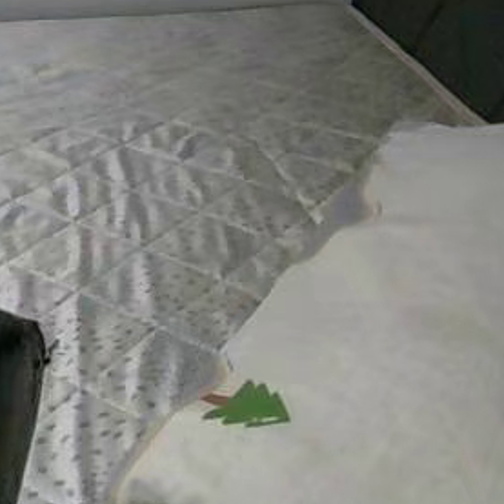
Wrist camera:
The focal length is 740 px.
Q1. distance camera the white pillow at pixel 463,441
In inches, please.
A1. approximately 14.7 inches

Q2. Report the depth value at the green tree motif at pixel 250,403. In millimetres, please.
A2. approximately 415 millimetres

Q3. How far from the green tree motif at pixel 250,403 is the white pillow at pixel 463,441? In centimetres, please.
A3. approximately 11.5 centimetres

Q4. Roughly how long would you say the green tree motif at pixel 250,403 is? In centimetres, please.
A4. approximately 4.7 centimetres

